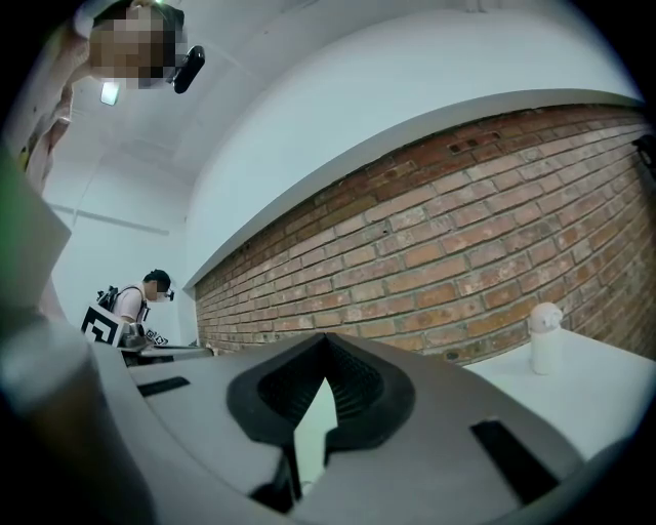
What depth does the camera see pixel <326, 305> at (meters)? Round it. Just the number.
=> 0.54
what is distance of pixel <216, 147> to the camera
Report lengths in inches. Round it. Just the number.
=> 58
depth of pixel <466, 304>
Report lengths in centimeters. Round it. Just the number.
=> 32
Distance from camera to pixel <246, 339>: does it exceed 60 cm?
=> Yes.
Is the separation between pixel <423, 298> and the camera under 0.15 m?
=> No.
